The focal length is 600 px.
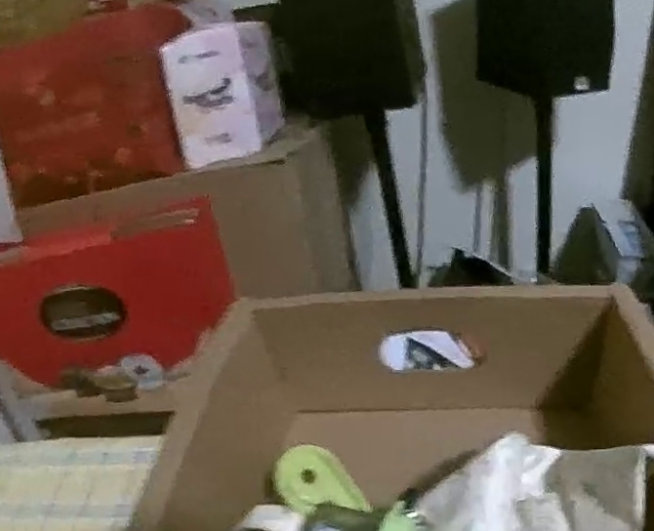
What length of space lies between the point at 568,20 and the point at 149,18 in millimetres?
504

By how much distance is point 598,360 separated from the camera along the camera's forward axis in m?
0.329

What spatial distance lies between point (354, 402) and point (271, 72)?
0.532 meters

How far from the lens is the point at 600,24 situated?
28.10 inches

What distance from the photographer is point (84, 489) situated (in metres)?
0.360

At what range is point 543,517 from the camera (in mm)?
242

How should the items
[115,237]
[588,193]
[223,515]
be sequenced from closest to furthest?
[223,515], [115,237], [588,193]

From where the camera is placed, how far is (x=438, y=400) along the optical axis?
1.205ft

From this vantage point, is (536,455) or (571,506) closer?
(571,506)

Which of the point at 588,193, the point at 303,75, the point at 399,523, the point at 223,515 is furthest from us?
the point at 588,193

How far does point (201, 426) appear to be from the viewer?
0.268 metres

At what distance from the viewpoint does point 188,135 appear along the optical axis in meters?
0.688

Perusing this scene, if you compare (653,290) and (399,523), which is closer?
(399,523)

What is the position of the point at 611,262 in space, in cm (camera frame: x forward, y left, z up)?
(81.5, -41.2, 2.2)

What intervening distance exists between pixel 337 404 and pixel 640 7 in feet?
2.772

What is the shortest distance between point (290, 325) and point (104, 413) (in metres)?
0.465

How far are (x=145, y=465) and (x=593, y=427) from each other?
290 mm

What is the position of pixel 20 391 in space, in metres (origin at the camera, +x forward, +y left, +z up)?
(0.706, 0.405, -0.142)

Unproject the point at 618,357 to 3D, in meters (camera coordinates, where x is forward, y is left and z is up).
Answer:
(0.297, -0.158, -0.044)

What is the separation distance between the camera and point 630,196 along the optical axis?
0.967 metres

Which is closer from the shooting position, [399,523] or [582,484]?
[399,523]

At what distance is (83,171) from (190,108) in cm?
14.6

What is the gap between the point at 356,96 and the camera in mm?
713
